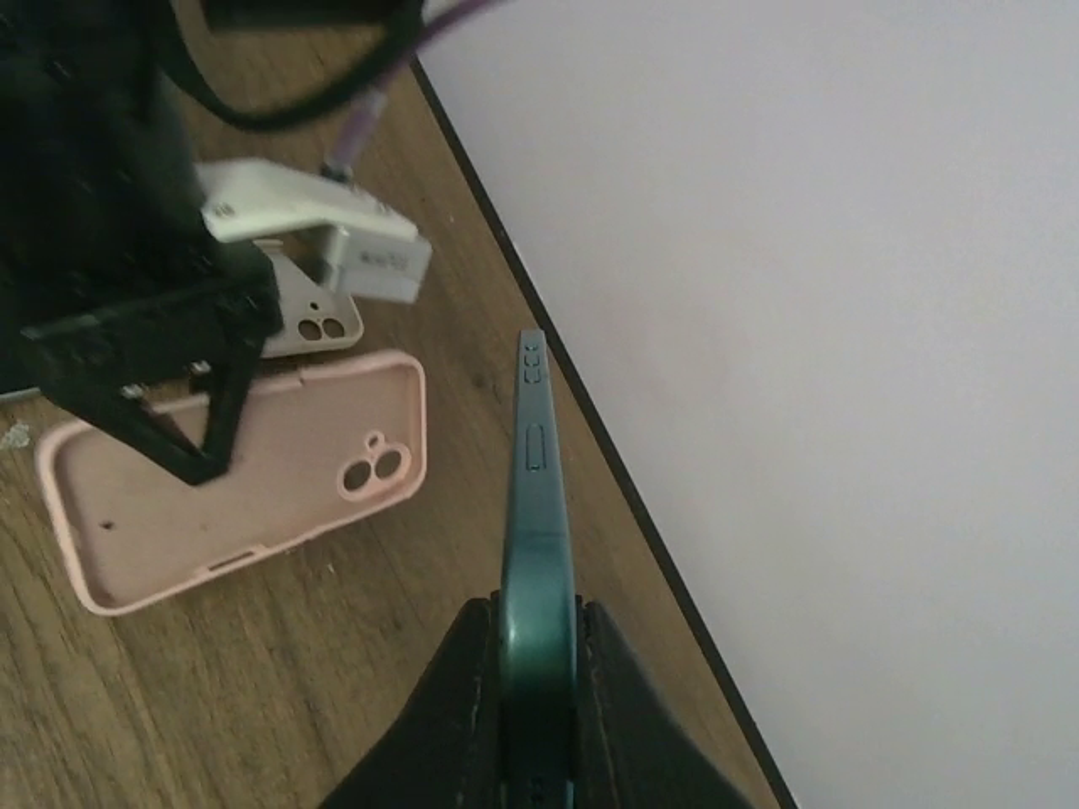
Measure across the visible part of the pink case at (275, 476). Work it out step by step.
True span ≈ 16.3 cm
Endpoints: (55, 527), (423, 442)
Span in pixels = √((423 - 55)² + (527 - 442)²) = 378 px
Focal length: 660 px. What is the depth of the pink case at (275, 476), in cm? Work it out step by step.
Depth = focal length · true span / span in pixels = 660 · 16.3 / 378 = 28.5 cm
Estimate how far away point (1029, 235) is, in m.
0.365
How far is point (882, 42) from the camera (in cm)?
39.1
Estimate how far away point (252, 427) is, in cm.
26.2
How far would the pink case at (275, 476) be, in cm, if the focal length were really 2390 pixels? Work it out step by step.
Depth = focal length · true span / span in pixels = 2390 · 16.3 / 378 = 103.1 cm
